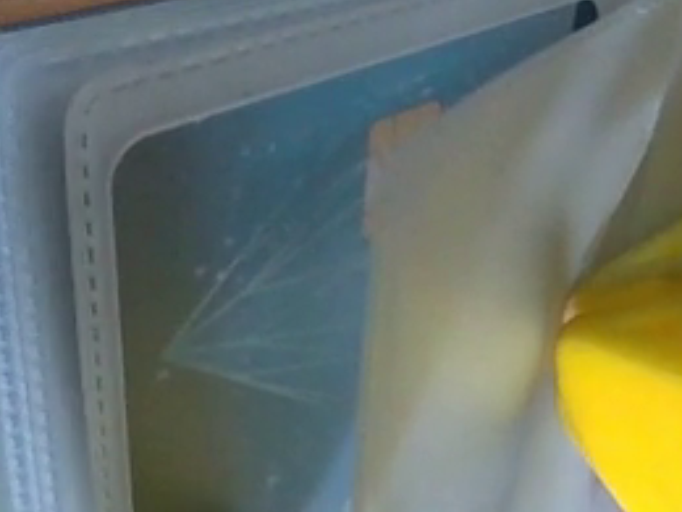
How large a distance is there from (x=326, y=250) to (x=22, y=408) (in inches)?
1.11

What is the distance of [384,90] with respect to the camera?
8.6cm

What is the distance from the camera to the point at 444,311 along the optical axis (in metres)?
0.104

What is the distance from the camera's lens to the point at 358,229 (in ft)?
0.303

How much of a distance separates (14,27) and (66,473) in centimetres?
3.7

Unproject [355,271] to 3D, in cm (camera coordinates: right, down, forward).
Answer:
(0.1, 0.1, 9.4)

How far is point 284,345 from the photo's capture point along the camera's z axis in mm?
93

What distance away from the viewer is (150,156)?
75mm

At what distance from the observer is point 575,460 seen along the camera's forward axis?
139 mm

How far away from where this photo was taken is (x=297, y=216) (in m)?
0.087

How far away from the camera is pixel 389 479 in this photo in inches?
4.33

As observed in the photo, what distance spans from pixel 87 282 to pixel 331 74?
0.025 metres

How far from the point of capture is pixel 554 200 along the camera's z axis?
0.110 meters

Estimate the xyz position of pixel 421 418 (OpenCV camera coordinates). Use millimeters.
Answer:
(8, 17, 110)

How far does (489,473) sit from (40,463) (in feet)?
0.190

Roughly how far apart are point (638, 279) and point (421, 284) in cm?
3.4

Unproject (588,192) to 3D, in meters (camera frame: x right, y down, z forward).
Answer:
(0.028, -0.007, 0.115)
